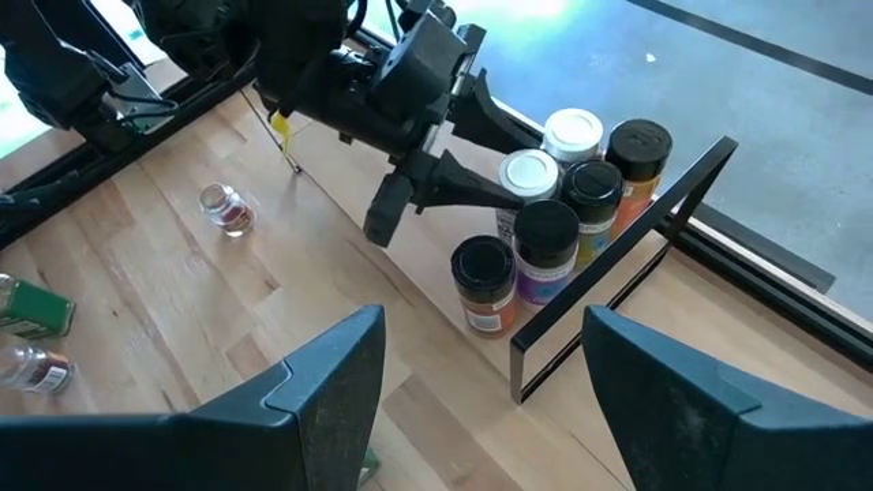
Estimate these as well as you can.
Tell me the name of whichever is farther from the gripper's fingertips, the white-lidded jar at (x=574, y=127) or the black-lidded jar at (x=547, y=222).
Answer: the white-lidded jar
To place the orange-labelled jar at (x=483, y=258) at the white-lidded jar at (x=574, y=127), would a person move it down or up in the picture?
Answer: up
